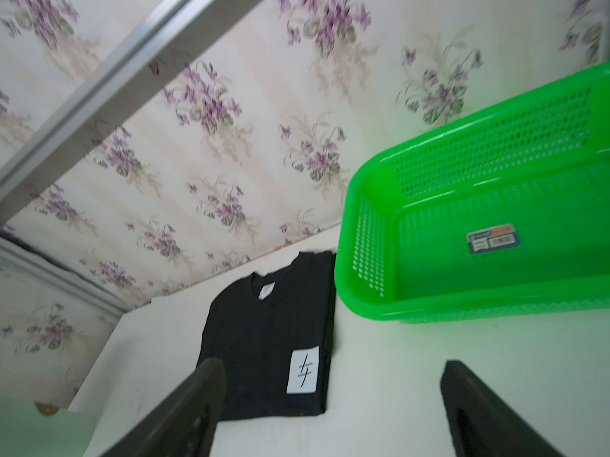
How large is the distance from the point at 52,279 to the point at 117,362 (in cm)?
28.2

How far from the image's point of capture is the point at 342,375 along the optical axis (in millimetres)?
326

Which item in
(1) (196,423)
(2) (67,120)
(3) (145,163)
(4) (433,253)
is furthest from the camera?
(3) (145,163)

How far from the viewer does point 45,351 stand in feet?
2.304

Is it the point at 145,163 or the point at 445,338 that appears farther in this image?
the point at 145,163

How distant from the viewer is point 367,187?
410mm

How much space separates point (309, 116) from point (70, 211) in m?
0.580

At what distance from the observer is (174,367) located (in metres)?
0.527

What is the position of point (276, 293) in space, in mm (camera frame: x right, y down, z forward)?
(-47, 106, 465)

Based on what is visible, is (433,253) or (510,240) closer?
(510,240)

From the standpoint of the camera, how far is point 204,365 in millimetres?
91

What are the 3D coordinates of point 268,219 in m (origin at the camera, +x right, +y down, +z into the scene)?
(-0.075, -0.019, 0.577)

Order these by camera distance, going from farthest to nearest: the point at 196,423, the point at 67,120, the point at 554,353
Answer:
1. the point at 67,120
2. the point at 554,353
3. the point at 196,423

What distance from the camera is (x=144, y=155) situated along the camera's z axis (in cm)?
51.5

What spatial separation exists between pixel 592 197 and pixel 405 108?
0.264m

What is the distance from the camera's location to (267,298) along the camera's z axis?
1.541ft

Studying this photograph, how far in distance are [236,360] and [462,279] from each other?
35.2 cm

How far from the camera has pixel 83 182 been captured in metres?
0.572

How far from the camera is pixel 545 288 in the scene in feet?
0.607

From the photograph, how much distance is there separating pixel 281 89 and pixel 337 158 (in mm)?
142

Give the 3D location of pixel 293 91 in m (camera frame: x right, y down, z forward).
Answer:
(-0.016, -0.202, 0.413)

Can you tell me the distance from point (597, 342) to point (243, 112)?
509 millimetres

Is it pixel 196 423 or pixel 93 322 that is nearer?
pixel 196 423
